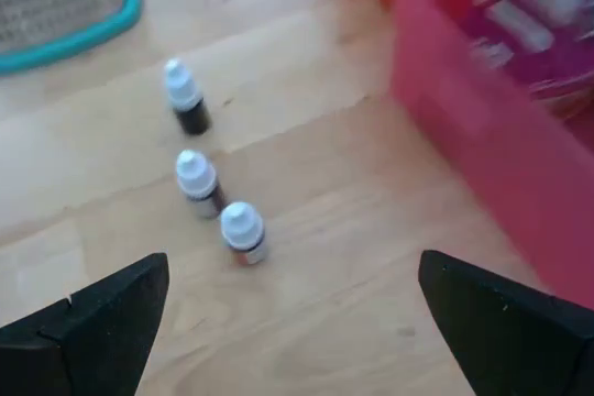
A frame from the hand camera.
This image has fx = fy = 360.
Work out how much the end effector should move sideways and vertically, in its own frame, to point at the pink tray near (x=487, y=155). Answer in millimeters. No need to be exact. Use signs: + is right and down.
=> [94, -20]
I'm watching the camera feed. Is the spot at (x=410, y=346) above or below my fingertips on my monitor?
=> below
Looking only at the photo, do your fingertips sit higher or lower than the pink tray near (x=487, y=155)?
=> lower
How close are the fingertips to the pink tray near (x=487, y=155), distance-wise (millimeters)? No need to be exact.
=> 114
